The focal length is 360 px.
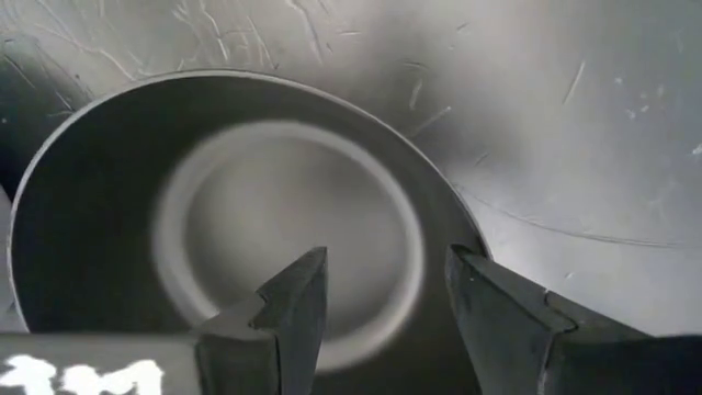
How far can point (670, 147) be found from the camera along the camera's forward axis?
0.15m

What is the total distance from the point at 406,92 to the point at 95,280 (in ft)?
0.49

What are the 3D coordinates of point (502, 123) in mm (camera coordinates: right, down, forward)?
(63, -32, 148)

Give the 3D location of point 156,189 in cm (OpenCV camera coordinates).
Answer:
(-8.5, -0.4, 15.2)

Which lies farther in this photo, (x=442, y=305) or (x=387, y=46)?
(x=442, y=305)

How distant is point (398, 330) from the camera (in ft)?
0.59

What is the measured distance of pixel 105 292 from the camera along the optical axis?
146 mm

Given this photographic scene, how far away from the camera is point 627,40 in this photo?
0.13 metres

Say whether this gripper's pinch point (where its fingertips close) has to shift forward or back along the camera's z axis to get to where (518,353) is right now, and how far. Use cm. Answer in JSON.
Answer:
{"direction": "back", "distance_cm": 4.2}

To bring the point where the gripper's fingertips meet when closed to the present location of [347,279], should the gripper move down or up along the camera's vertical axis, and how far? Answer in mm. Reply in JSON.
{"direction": "down", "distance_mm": 21}

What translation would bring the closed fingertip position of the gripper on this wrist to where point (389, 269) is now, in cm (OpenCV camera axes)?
(0.8, 1.6, 6.3)

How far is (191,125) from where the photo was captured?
0.14m

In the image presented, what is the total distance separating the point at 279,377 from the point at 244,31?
0.13 metres

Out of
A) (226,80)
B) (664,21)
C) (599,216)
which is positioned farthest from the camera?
(599,216)

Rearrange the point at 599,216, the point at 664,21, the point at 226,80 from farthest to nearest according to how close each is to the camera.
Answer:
the point at 599,216 > the point at 664,21 > the point at 226,80

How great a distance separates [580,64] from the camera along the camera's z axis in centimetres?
13.8

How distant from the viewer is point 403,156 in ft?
0.45

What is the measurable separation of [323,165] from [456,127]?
2.34 inches

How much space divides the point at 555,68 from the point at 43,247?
20.2 centimetres

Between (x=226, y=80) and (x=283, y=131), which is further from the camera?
(x=283, y=131)

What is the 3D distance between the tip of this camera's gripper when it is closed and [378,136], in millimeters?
50

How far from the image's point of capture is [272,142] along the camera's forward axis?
0.496 feet

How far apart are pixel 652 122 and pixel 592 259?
65 millimetres

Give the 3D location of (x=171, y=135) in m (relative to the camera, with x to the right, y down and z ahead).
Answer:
(-0.069, -0.024, 0.135)

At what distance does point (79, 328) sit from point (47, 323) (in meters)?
0.01

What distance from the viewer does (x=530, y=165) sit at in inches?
6.01

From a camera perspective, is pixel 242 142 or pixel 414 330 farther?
pixel 414 330
